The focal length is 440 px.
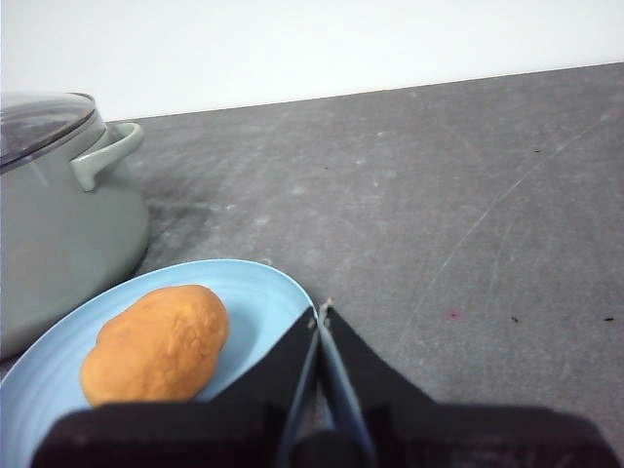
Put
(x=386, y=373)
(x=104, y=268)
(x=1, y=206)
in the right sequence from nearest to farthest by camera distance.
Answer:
(x=386, y=373) < (x=1, y=206) < (x=104, y=268)

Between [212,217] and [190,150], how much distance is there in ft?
0.745

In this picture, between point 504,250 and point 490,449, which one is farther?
point 504,250

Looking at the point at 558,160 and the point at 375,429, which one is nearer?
the point at 375,429

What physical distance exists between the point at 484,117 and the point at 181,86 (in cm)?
53.2

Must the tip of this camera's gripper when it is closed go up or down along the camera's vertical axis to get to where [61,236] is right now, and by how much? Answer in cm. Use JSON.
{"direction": "up", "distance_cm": 2.3}

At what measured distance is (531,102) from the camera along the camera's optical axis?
56.5cm

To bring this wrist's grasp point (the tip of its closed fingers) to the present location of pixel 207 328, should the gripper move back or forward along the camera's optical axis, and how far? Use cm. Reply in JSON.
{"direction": "forward", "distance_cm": 12.4}

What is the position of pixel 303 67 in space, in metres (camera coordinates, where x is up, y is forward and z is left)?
(0.277, 0.740, 0.027)

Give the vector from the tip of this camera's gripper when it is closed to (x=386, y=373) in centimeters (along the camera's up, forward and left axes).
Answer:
(-0.3, -4.4, -1.4)

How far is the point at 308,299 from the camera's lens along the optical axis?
0.296 m

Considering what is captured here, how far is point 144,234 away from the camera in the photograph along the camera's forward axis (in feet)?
1.274

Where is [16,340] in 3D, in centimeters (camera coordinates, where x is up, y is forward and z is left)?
(-7.4, 30.2, 20.8)

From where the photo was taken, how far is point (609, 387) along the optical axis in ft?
0.747

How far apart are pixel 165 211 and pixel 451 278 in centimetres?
32.4

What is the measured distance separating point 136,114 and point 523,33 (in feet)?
2.244

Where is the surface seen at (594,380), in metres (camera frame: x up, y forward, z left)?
(-0.078, 0.232, -0.145)

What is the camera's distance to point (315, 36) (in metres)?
0.707

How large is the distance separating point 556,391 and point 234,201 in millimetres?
353

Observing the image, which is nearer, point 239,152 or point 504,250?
point 504,250

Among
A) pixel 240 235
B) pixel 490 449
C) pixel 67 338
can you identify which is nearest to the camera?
pixel 490 449

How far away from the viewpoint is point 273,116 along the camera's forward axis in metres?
0.715

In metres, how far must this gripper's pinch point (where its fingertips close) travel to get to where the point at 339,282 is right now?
0.204

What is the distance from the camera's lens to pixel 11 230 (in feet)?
0.923

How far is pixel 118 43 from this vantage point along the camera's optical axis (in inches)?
30.45

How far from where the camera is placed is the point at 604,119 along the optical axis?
1.604 feet

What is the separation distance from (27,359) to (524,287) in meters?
0.331
